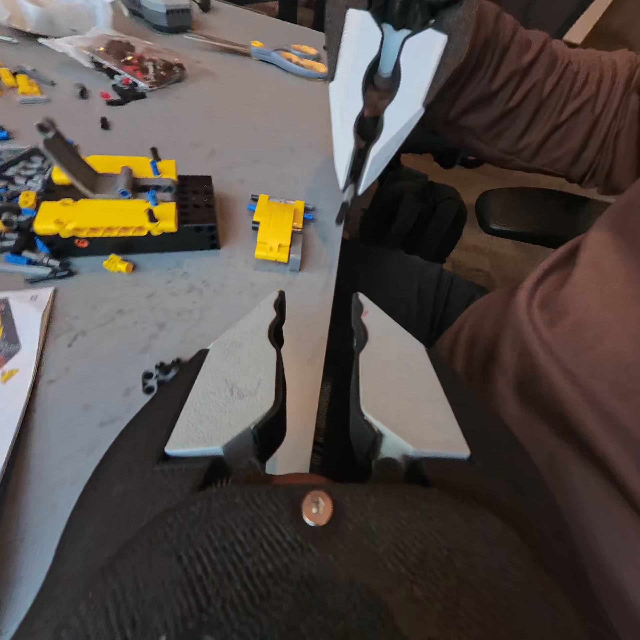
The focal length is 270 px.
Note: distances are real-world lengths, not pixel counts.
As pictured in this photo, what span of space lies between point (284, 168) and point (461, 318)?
23.5 cm

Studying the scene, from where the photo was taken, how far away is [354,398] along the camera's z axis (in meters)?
0.08

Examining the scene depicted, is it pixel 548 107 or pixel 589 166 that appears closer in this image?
pixel 548 107

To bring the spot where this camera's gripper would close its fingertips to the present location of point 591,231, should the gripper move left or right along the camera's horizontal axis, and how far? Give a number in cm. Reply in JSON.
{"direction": "right", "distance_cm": 20.8}

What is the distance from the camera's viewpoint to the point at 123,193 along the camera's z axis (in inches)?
6.76

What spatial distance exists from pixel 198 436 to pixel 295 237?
173 millimetres

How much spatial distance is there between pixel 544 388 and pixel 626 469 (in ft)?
0.16

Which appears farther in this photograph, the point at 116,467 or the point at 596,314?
the point at 596,314

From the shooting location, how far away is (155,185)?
0.19m

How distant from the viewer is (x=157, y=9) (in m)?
0.36

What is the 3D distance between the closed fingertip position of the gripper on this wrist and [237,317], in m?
0.07

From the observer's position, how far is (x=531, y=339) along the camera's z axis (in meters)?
0.18

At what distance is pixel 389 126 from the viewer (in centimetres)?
17.5

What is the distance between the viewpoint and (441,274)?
35.8cm

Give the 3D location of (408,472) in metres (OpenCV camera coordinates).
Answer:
(0.022, 0.037, 0.065)

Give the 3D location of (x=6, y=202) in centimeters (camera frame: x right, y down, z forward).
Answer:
(-21.5, -8.0, 18.4)

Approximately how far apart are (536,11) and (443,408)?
4.188 ft

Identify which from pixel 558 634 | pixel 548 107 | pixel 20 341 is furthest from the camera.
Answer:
pixel 548 107

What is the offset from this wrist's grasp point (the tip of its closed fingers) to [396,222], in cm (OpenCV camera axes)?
(22.1, -26.5, 61.8)

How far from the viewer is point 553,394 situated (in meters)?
0.16

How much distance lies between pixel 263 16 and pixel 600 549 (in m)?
0.80

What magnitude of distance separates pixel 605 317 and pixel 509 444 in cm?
16.3

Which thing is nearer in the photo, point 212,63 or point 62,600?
point 62,600

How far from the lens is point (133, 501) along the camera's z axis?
0.177ft

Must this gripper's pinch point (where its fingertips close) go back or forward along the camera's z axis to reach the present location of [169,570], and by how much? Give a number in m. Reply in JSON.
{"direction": "back", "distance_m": 0.110}

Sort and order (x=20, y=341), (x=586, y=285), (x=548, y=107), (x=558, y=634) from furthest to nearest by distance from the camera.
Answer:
(x=548, y=107)
(x=586, y=285)
(x=20, y=341)
(x=558, y=634)

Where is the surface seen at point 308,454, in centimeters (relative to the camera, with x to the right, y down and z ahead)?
(-0.7, 7.4, 14.8)
